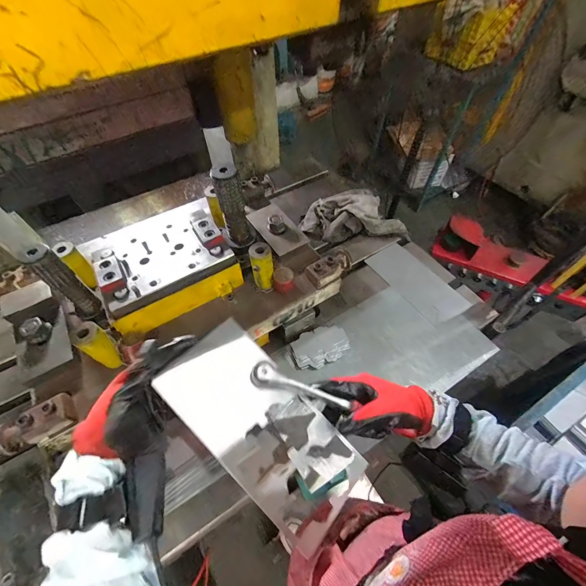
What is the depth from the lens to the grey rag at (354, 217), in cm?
84.1
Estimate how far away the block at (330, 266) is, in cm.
58.6
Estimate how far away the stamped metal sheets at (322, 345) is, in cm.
63.8
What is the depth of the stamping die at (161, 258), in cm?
56.6
